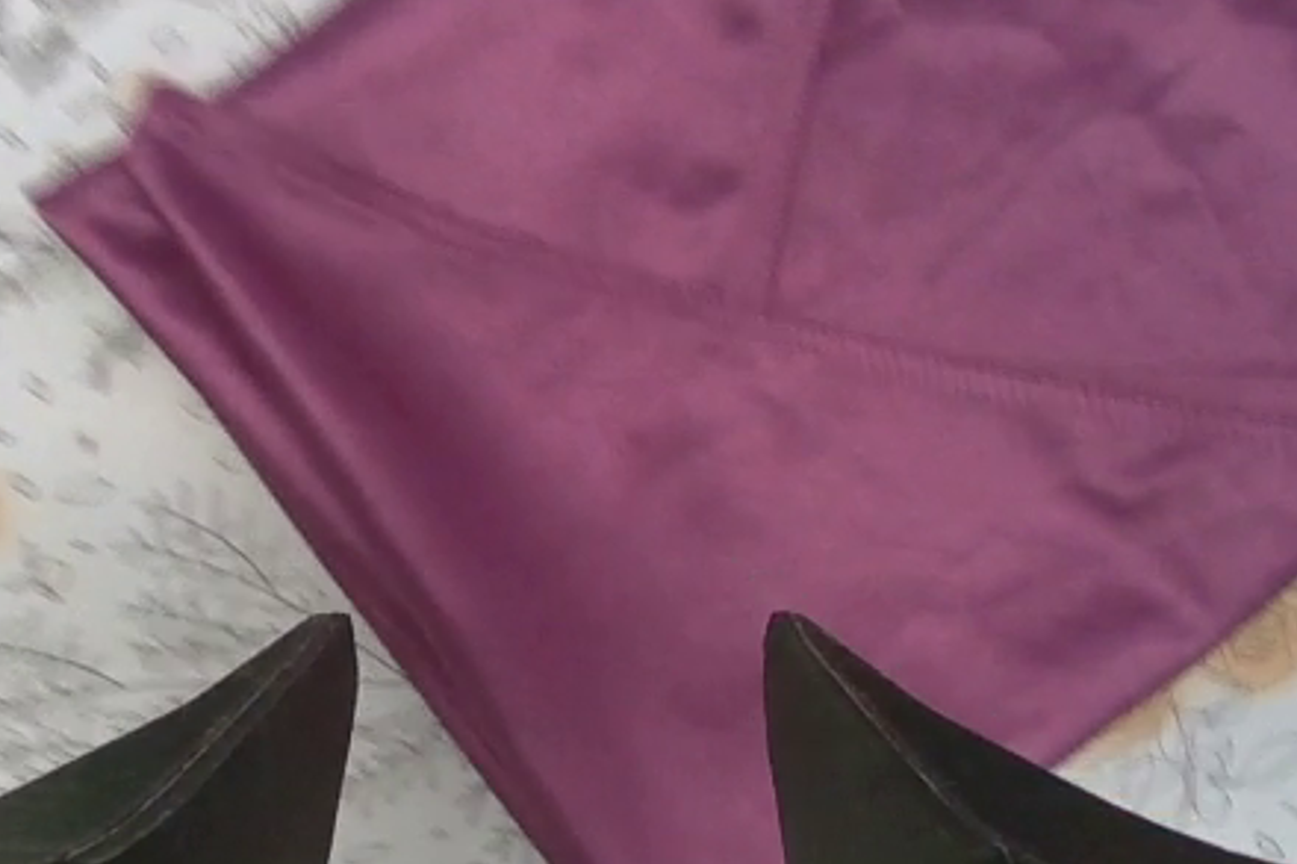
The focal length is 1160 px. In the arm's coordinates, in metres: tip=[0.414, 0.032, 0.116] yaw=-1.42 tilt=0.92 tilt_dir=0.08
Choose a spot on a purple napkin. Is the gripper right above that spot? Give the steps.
Purple napkin: pixel (909, 207)
Spot straight below the gripper: (521, 605)
Gap right in the image: about 0.087 m
Gap up in the image: about 0.090 m
Image right, in the arm's axes = (cos(yaw), sin(yaw)) = (cos(-1.42), sin(-1.42)) = (0.150, -0.989)
Image up, in the arm's axes = (-sin(yaw), cos(yaw)) = (0.989, 0.150)
Move = gap right * image right + gap up * image up = 0.087 * (0.150, -0.989) + 0.090 * (0.989, 0.150) = (0.102, -0.073) m
Target = tip + move = (0.414, 0.032) + (0.102, -0.073) = (0.516, -0.041) m
Length of the move = sqrt(0.102^2 + (-0.073)^2) = 0.125 m
Lined up (within 0.02 m)? 0.125 >= 0.02, so no
